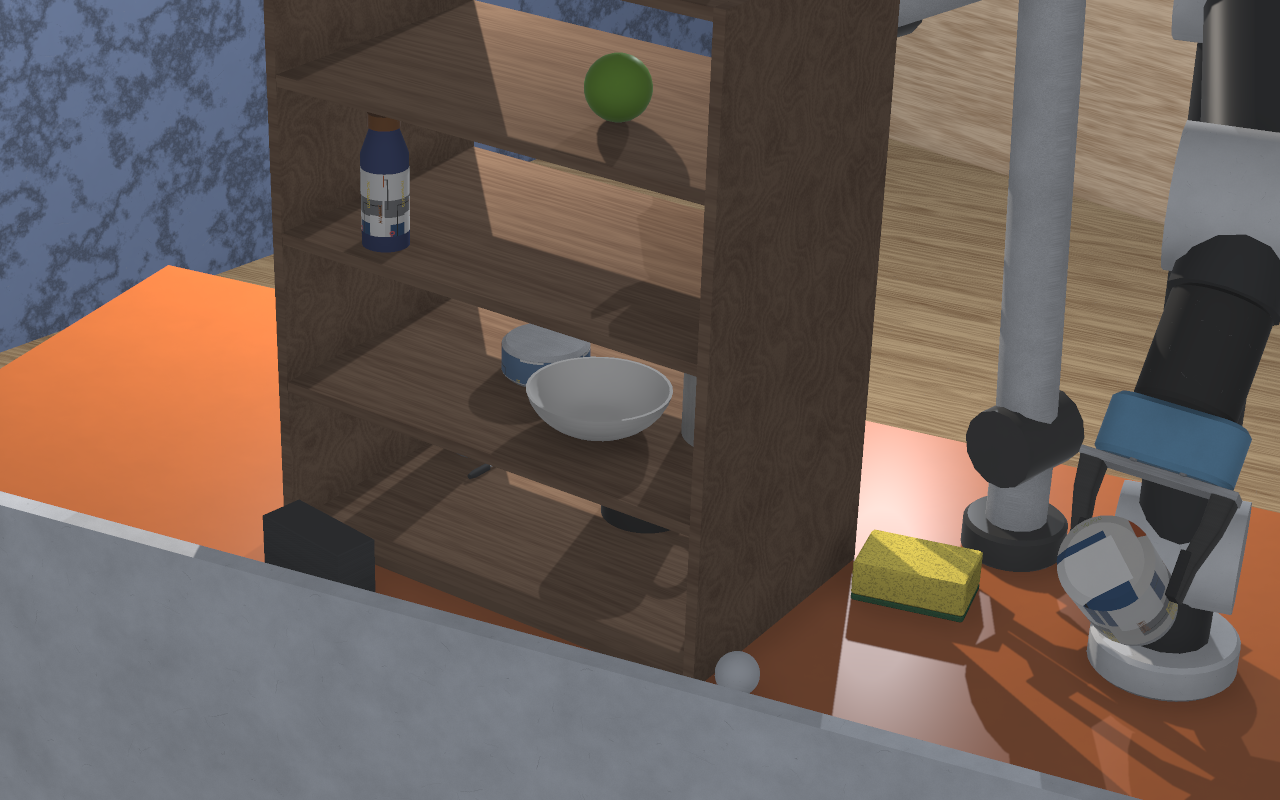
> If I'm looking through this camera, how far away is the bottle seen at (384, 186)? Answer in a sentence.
From the viewpoint of this photo, the bottle seen at (384, 186) is 7.1 feet away.
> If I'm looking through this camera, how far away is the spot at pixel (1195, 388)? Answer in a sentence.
From the viewpoint of this photo, the spot at pixel (1195, 388) is 5.1 feet away.
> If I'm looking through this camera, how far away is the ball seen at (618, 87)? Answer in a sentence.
From the viewpoint of this photo, the ball seen at (618, 87) is 6.6 feet away.
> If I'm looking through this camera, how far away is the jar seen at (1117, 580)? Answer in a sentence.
From the viewpoint of this photo, the jar seen at (1117, 580) is 4.9 feet away.
